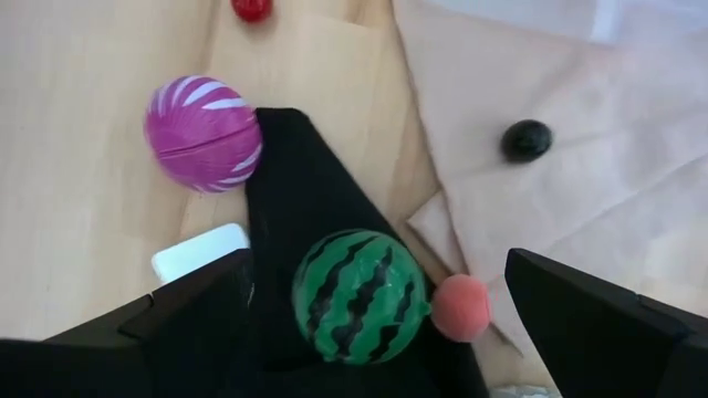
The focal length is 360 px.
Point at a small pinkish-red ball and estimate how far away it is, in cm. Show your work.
Location: (461, 307)
Endpoints: (461, 274), (461, 342)
Size in the image = 342 − 274 = 68 px
True size ≈ 3.5 cm
Depth = focal length × true size ÷ size in the image = 360 × 3.5 ÷ 68 = 18.5 cm
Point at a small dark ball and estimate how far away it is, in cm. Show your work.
Location: (527, 139)
Endpoints: (516, 122), (535, 159)
Size in the image = √((535 − 516)² + (159 − 122)²) = 42 px
True size ≈ 2.3 cm
Depth = focal length × true size ÷ size in the image = 360 × 2.3 ÷ 42 = 19.7 cm
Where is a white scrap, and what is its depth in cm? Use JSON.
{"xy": [199, 253], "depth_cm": 19.6}
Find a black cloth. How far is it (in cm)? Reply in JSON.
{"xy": [299, 176], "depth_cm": 19.8}
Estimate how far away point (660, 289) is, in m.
0.234
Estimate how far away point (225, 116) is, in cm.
15.6
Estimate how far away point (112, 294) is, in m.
0.194
